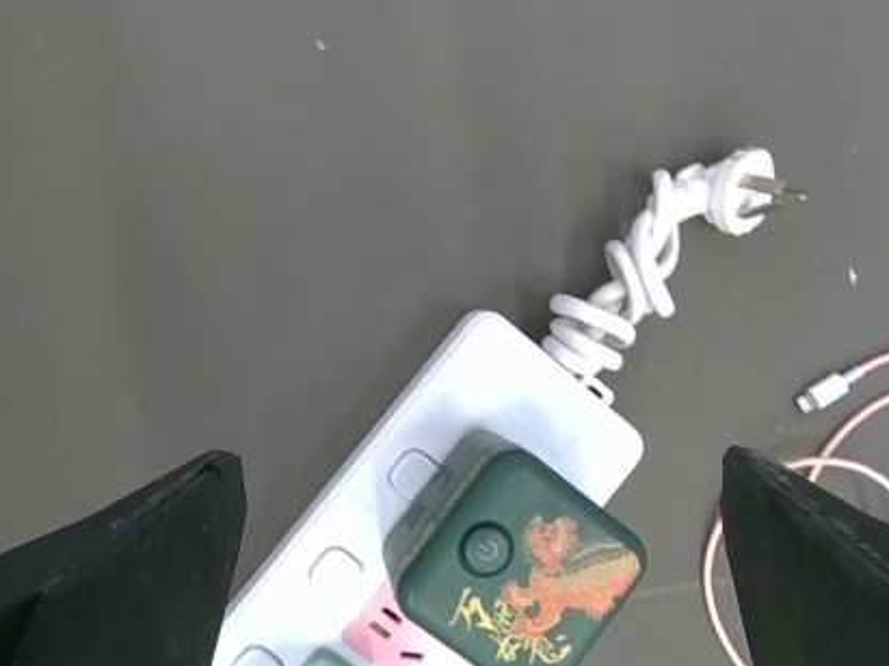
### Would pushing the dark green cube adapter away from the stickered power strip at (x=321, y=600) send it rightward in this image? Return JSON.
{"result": "yes"}

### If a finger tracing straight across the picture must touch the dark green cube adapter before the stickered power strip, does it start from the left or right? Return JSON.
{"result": "right"}

